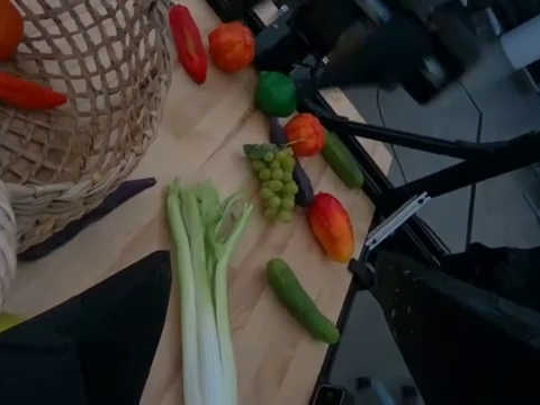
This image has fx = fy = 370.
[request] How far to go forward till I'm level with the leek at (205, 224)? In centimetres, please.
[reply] The fingertips would draw even with the leek at (205, 224) after a forward move of 34.6 centimetres.
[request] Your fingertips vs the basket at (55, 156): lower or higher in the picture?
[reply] The fingertips are lower in the picture.
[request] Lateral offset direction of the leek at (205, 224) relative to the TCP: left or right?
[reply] To center on the leek at (205, 224), the arm must translate left.
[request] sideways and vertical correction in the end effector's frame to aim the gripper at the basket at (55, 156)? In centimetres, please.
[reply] The alignment correction needed for the basket at (55, 156) in gripper coordinates is 21.4 centimetres to the left and 2.8 centimetres down.
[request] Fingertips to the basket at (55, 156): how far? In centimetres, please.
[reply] The gap between the jaw tips and the basket at (55, 156) is about 35.9 centimetres.
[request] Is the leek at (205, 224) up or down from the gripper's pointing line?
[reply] For pointing at the leek at (205, 224), the required vertical shift in the gripper frame is down.
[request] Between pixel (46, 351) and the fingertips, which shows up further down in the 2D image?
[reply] In the 2D image, pixel (46, 351) appears further down.
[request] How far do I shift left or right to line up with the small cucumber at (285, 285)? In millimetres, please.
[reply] The lateral shift required before the jaws line up with the small cucumber at (285, 285) is 45 millimetres to the right.
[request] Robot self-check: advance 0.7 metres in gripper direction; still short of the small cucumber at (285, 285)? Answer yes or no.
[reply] No.
